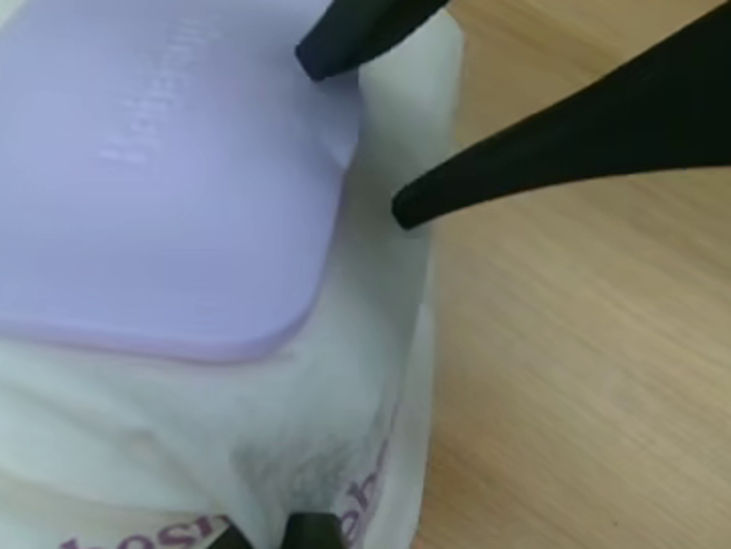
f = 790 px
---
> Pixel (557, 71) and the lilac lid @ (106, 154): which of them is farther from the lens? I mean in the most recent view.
It's pixel (557, 71).
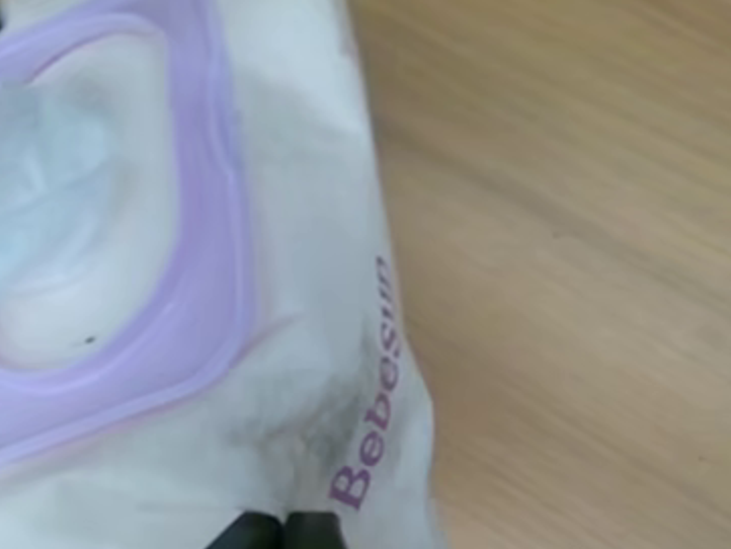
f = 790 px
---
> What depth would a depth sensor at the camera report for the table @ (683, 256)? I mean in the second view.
0.244 meters from the camera.
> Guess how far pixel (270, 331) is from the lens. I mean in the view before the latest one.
Approximately 0.110 meters.
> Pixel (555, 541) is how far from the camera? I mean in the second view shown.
0.211 meters, roughly.
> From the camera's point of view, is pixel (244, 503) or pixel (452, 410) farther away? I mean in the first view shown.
Looks like pixel (452, 410).
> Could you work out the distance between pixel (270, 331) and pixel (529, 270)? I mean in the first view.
Just about 0.155 meters.
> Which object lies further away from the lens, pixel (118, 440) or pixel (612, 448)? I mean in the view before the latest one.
It's pixel (612, 448).
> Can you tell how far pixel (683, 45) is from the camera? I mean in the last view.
0.275 meters from the camera.
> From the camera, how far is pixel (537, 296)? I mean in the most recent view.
Depth: 0.238 meters.
